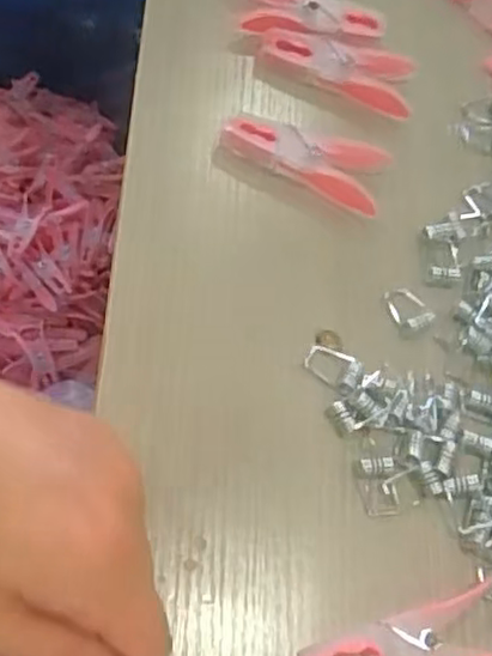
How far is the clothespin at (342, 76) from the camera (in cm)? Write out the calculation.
Edge pixels: (259, 41), (408, 108)
Physical size ≈ 8.2 cm
Apparent size = √((408 - 259)² + (108 - 41)²) = 163 px
Focal length ≈ 780 px
Depth = focal length · physical size / apparent size = 780 · 8.2 / 163 = 39.2 cm
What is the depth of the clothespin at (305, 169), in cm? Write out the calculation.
Edge pixels: (218, 141), (373, 198)
Physical size ≈ 7.6 cm
Apparent size = √((373 - 218)² + (198 - 141)²) = 165 px
Depth = focal length · physical size / apparent size = 780 · 7.6 / 165 = 35.9 cm
